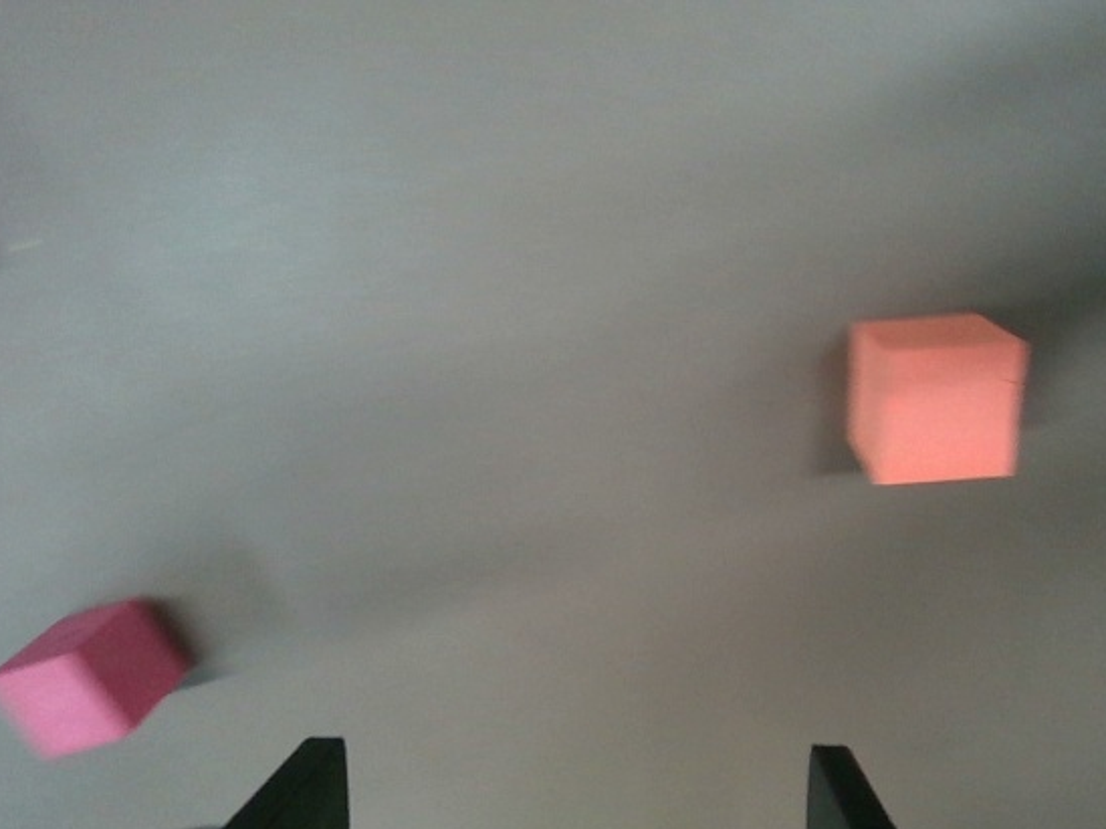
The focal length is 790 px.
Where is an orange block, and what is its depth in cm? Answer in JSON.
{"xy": [937, 400], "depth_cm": 33.9}
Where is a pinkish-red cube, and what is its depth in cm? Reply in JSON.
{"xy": [87, 674], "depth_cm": 42.5}
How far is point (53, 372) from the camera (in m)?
0.415
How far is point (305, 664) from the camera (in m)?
0.483
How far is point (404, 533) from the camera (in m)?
0.443
